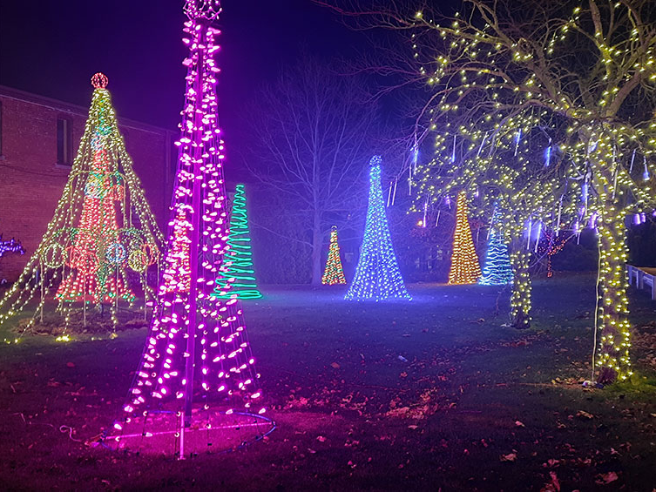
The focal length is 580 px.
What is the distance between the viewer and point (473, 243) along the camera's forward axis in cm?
3157

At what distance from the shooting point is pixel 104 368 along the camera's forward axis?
911 cm

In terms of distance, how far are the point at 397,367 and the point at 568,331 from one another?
5376 mm

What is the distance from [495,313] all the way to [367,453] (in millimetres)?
11717

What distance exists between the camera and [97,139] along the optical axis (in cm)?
1357

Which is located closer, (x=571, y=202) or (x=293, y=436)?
(x=293, y=436)

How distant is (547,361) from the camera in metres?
9.71

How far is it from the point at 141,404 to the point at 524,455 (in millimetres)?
4610

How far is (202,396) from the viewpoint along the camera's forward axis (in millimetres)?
7678

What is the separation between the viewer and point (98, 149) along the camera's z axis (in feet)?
44.6

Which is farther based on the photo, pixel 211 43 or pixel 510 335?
pixel 510 335

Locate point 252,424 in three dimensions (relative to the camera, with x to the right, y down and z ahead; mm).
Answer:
(-814, 1919, 6238)

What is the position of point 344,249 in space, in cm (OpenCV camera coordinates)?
(89, 19, 3106)

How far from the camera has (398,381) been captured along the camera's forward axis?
852 cm

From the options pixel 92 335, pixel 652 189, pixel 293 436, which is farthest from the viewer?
pixel 92 335

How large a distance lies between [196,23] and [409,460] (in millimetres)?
4843

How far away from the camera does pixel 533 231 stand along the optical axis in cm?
1383

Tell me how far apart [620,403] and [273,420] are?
4.10 m

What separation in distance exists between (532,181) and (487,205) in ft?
13.5

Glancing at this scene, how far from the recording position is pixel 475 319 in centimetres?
1513

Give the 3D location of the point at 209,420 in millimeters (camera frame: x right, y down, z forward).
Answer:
(-1303, 1916, 6386)

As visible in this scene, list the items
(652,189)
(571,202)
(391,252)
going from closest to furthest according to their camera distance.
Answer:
(652,189) < (571,202) < (391,252)

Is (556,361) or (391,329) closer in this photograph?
(556,361)
